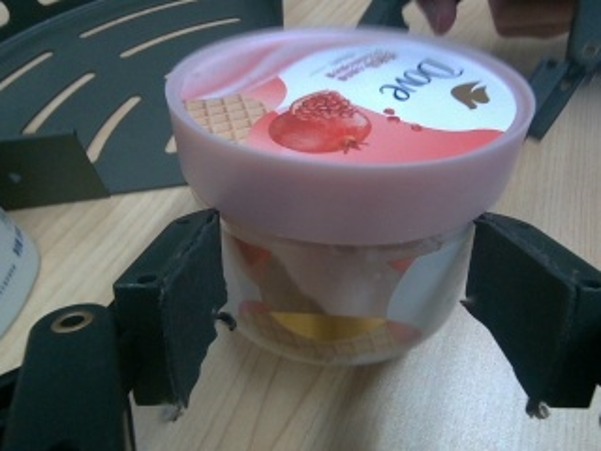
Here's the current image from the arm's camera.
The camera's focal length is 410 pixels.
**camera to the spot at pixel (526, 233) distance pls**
Around 81 millimetres.

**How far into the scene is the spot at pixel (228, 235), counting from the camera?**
96 millimetres or so.

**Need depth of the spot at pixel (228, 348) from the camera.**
Somewhere near 153 millimetres.

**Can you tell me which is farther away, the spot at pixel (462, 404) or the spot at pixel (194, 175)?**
That would be the spot at pixel (462, 404).

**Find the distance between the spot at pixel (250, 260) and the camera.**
It's 95 millimetres away.

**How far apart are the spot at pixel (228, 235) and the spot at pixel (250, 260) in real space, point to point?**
It comes to 8 millimetres.

